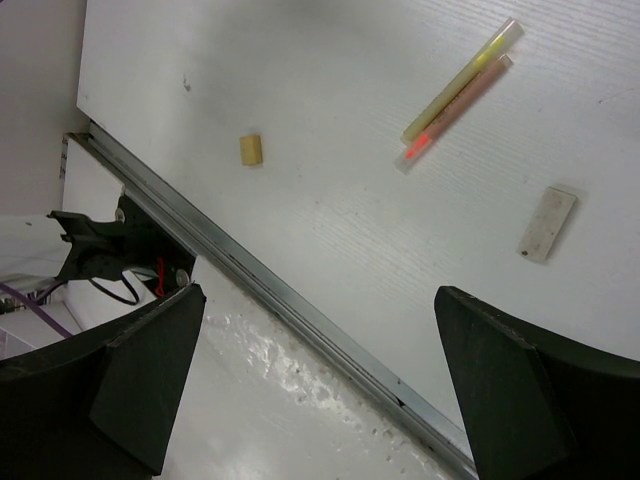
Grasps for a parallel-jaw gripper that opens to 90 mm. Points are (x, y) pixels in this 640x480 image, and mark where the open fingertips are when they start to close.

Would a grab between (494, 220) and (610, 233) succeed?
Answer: No

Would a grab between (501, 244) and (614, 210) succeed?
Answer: No

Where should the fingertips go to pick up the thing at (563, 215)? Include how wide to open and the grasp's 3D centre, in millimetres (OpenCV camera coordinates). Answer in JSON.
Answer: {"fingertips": [[523, 265], [573, 182]], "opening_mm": 70, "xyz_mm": [173, -9, 292]}

